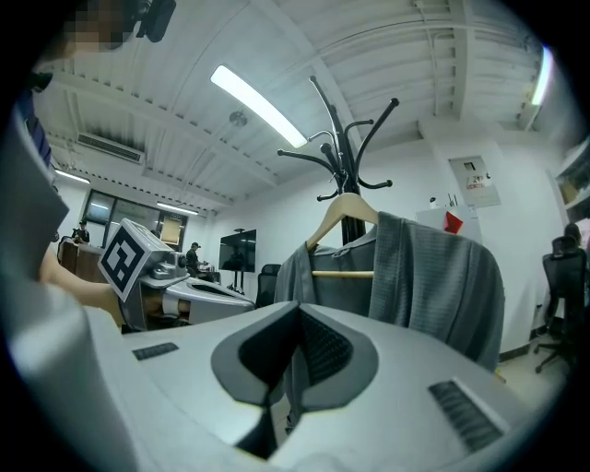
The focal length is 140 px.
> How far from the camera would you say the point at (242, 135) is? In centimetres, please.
158
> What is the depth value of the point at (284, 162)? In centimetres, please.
218
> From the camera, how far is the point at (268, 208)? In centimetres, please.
255
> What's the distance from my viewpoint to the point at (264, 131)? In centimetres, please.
155
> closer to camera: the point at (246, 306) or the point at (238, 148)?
point at (246, 306)
